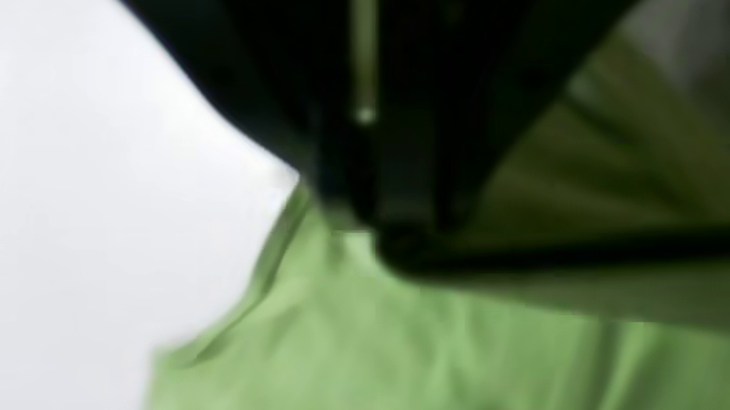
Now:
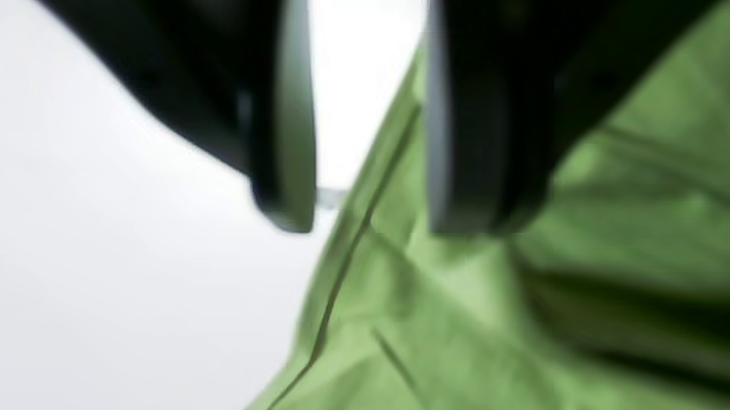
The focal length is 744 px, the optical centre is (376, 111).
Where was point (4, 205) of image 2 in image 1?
[39, 144]
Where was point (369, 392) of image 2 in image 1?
[300, 328]
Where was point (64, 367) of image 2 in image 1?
[73, 280]
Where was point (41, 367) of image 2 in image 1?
[55, 278]
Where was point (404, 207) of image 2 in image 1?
hidden
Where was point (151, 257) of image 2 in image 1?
[149, 203]
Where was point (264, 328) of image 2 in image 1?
[228, 270]
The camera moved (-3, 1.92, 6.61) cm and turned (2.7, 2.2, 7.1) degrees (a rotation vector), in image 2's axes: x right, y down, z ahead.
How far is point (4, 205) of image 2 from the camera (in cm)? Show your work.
Match in image 1: (39, 144)
Lens distortion: small
Without the rotation = (39, 144) rotated by (-2.7, -2.2, -7.1) degrees = (11, 224)
Disparity in y = 224 - 205 = 19 px
Pixels from centre = 224 - 111 = 113 px
Depth = (focal length × move down - pixels from centre × move ahead) / disparity = (744 × 1.92 - 113 × 6.61) / 19 = (1428.48 - 746.93) / 19 = 681.55 / 19 = 35.9 cm
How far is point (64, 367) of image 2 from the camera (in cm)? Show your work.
Match in image 1: (73, 280)
Lens distortion: small
Without the rotation = (73, 280) rotated by (-2.7, -2.2, -7.1) degrees = (61, 360)
Disparity in y = 360 - 367 = -7 px, too small to triangulate
Estimated depth ≈ 33.2 cm
